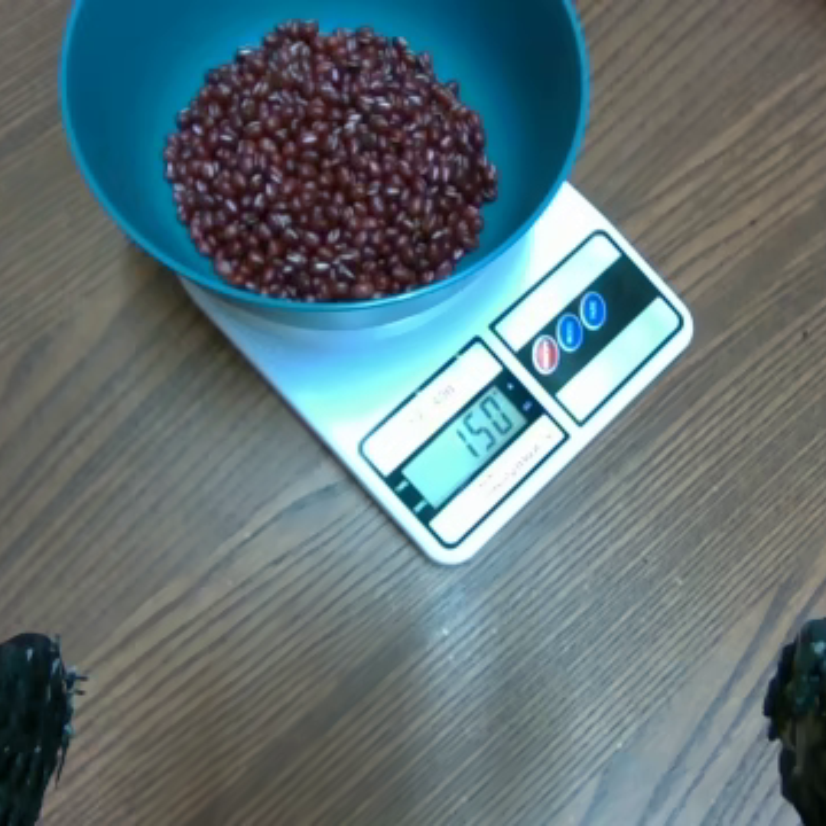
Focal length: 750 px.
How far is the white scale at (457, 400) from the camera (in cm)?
31.9
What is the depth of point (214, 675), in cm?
28.4
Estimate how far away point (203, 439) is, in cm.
30.6
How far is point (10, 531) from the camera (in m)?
0.291
